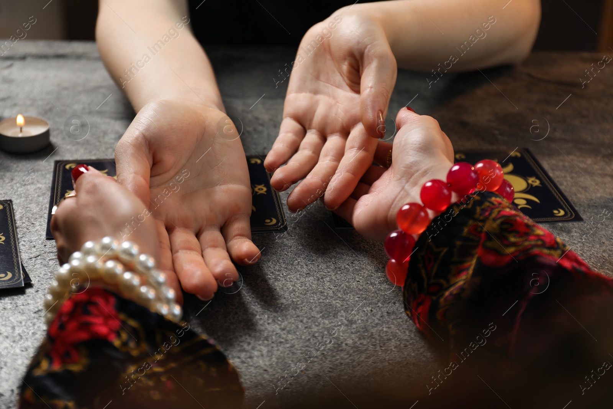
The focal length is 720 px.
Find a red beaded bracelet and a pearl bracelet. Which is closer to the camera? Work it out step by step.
Red beaded bracelet: pixel (439, 203), depth ≈ 42.4 cm
Pearl bracelet: pixel (113, 273), depth ≈ 38.1 cm
Comparison: 38.1 < 42.4
Closer: pearl bracelet
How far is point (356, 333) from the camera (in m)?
0.422
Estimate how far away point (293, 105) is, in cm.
54.1
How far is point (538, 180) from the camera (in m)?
0.550
